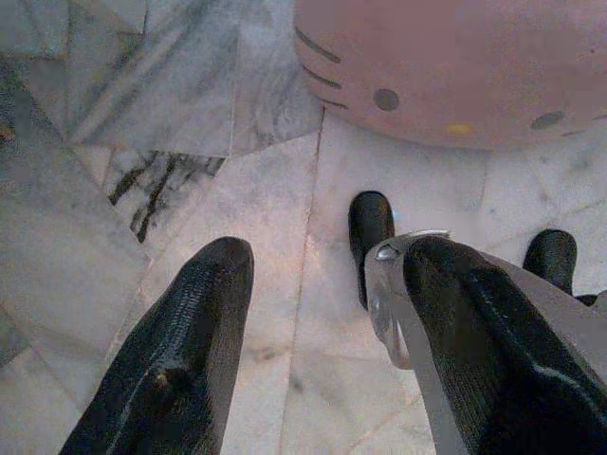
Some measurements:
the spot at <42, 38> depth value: 675 mm
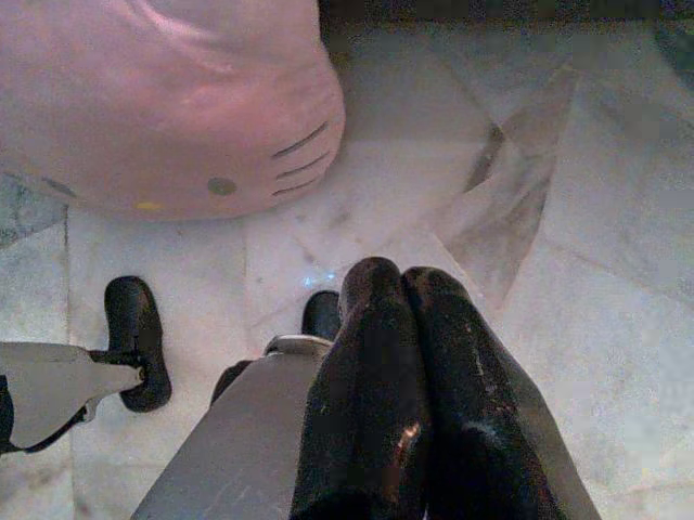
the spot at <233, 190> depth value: 532 mm
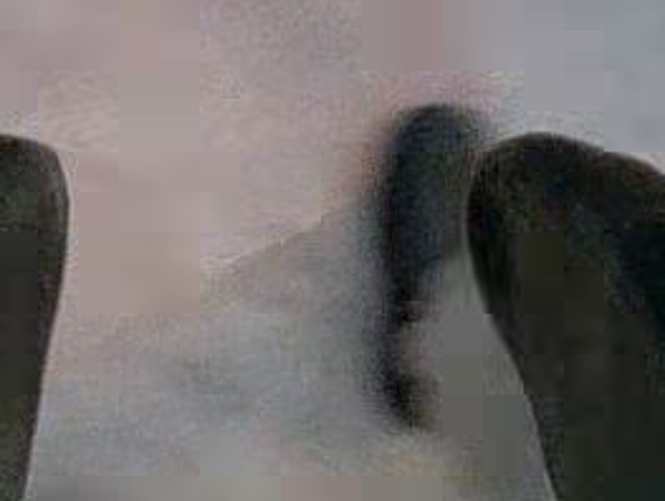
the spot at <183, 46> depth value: 613 mm
